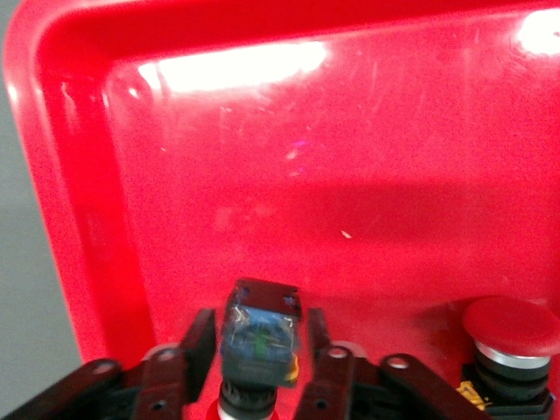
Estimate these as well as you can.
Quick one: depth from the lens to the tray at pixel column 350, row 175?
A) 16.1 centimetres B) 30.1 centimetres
A)
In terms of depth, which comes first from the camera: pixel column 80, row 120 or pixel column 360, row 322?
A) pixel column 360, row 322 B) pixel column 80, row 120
B)
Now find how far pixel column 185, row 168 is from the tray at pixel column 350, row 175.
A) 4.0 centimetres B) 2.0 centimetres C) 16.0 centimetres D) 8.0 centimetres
D)
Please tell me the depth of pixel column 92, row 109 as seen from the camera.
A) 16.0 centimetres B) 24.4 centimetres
A)
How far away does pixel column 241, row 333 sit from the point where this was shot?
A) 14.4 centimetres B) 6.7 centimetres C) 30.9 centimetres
A)
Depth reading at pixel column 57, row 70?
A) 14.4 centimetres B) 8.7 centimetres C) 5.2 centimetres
A)
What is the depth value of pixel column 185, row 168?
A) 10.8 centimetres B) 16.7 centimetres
B)
